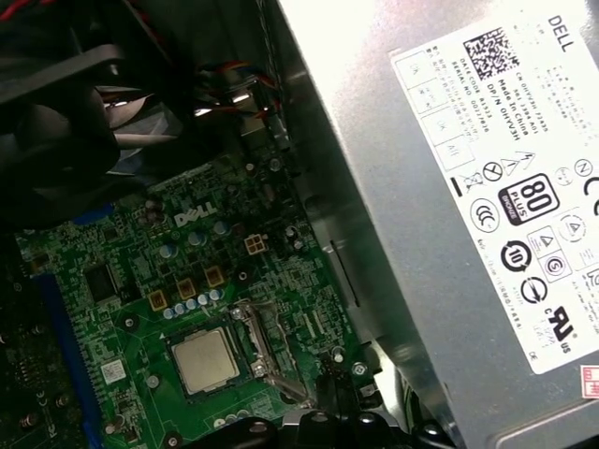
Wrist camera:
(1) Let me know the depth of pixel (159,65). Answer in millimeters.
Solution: 122 millimeters
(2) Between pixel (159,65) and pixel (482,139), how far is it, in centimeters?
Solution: 10.2 centimeters
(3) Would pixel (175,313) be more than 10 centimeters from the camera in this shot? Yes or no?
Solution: yes
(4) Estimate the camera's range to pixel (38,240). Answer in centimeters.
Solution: 22.9 centimeters
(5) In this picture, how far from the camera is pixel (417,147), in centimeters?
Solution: 8.4 centimeters
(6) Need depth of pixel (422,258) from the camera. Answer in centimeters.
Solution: 8.2 centimeters
